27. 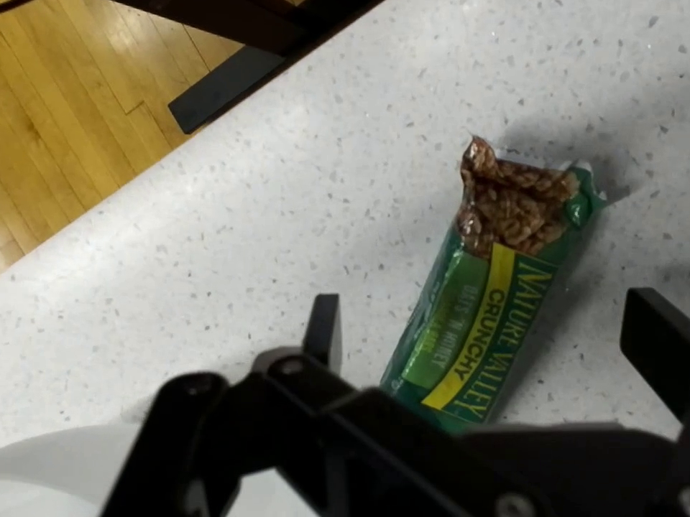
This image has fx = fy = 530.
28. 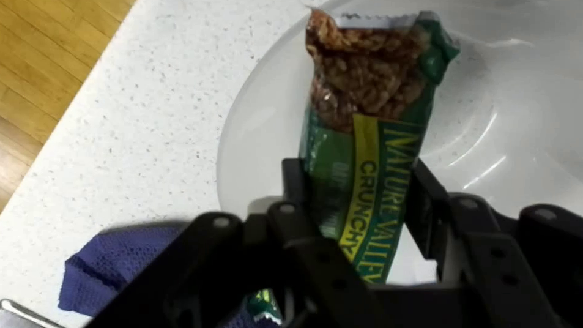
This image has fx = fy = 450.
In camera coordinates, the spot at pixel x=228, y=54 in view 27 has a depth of 48.6 inches.
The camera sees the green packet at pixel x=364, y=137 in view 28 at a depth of 5.8 inches.
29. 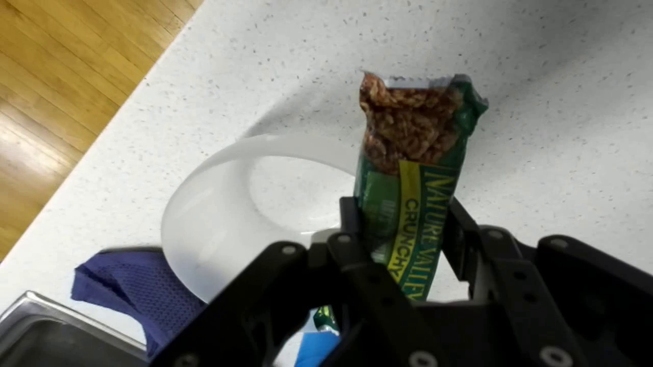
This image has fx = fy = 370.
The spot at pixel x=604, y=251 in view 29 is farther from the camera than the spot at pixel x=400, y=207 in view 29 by 9.5 inches.
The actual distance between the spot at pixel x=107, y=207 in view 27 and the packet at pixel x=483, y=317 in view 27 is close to 7.1 inches.
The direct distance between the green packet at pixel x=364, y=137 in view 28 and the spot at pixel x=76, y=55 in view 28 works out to 55.0 inches.
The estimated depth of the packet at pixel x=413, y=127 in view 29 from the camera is 5.5 inches.
